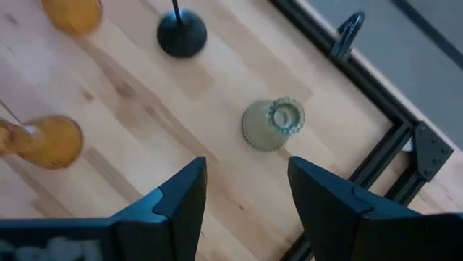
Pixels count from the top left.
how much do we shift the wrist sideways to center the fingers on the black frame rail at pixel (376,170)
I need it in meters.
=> It comes to 0.182 meters to the right.
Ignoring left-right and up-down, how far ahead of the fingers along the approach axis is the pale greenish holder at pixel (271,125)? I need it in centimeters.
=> It's 13.4 centimeters.
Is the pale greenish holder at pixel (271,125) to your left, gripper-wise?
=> No.
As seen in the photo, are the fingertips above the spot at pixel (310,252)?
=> Yes.
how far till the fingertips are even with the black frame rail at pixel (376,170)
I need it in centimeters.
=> 17.6 centimeters or so.
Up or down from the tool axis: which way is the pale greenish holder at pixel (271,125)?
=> You'd move down.
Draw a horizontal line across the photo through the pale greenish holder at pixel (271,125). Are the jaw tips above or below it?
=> The jaw tips appear below the pale greenish holder at pixel (271,125) in the photo.
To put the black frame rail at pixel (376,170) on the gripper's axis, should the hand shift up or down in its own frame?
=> Move the gripper down.
